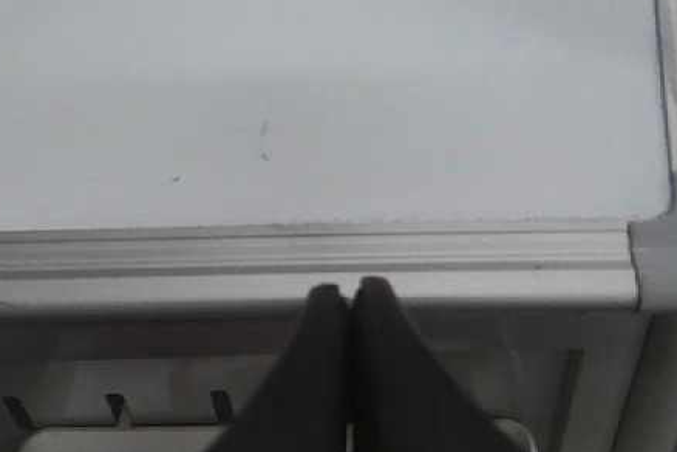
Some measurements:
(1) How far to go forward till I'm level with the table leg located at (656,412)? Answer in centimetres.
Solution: 12.2
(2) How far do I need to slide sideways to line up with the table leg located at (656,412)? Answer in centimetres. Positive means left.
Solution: -11.1
